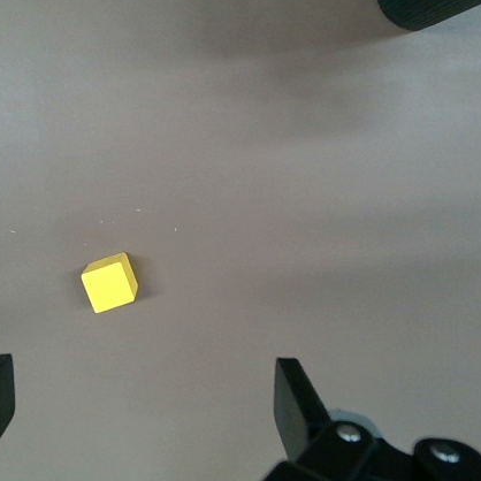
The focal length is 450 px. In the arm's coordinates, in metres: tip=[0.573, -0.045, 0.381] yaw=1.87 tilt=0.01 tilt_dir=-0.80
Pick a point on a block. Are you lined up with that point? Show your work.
Block: pixel (109, 282)
Where the gripper would land: (168, 217)
Offset right in the image ≈ -0.065 m
Offset up in the image ≈ -0.063 m
Image right, in the arm's axes = (cos(yaw), sin(yaw)) = (cos(1.87), sin(1.87)) = (-0.295, 0.956)
Image up, in the arm's axes = (-sin(yaw), cos(yaw)) = (-0.956, -0.295)
Move = offset right × image right + offset up × image up = -0.065 × (-0.295, 0.956) + (-0.063) × (-0.956, -0.295) = (0.079, -0.044) m
New position = tip + move = (0.573, -0.045) + (0.079, -0.044) = (0.652, -0.089) m
Distance to move = √(0.079² + (-0.044)²) = 0.090 m
Lined up (within 0.02 m)? 0.090 ≥ 0.02, so no
